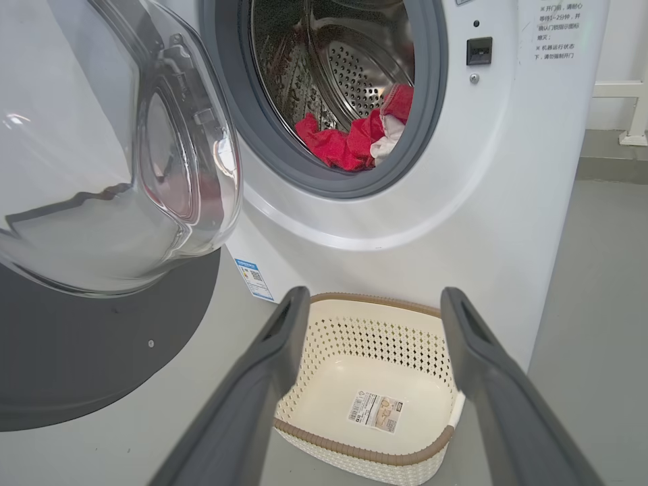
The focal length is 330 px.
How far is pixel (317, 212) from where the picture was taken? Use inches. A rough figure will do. Approx. 20 in.
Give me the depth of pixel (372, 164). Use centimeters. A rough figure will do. Approx. 48 cm.
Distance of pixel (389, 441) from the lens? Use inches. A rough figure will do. Approx. 17 in.
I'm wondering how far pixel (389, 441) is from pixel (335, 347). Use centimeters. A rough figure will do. Approx. 17 cm.
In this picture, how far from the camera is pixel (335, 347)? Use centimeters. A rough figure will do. Approx. 57 cm.
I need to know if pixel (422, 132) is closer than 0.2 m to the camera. No.
